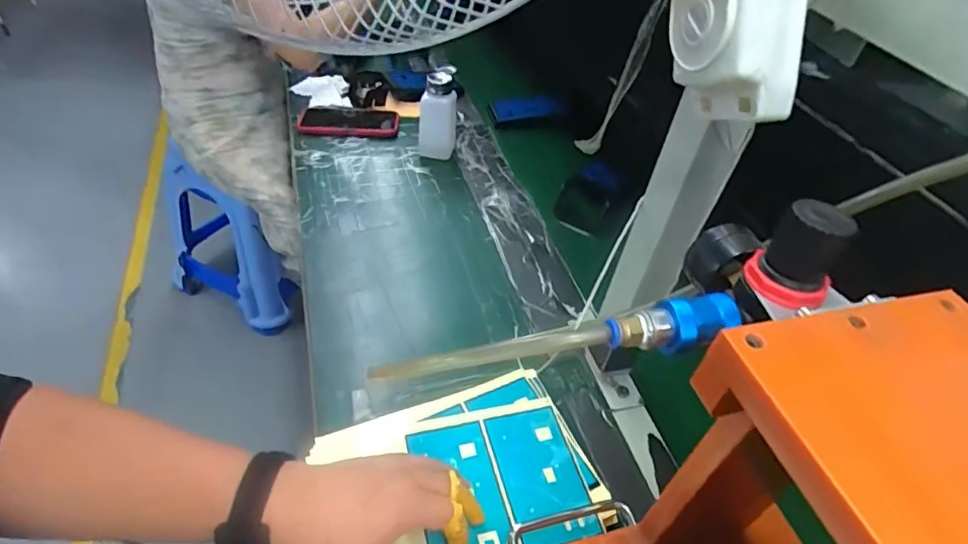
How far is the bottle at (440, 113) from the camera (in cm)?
85.5
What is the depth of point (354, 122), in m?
0.920
